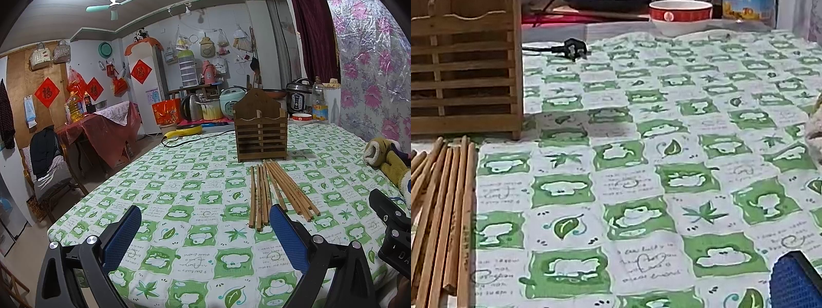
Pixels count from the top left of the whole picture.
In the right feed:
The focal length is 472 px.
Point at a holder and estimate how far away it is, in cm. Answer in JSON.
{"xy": [445, 61], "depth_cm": 41.3}
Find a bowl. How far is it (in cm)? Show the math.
Pixel: (679, 14)
Edge pixels: (650, 18), (711, 18)
Size in the image = 711 - 650 = 61 px
Actual size ≈ 11.3 cm
Depth = focal length * actual size / size in the image = 472 * 11.3 / 61 = 87.4 cm
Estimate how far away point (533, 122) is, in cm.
47.2
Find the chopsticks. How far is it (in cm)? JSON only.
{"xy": [423, 222], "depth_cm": 29.4}
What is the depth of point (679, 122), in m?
0.444
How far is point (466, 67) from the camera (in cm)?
41.2
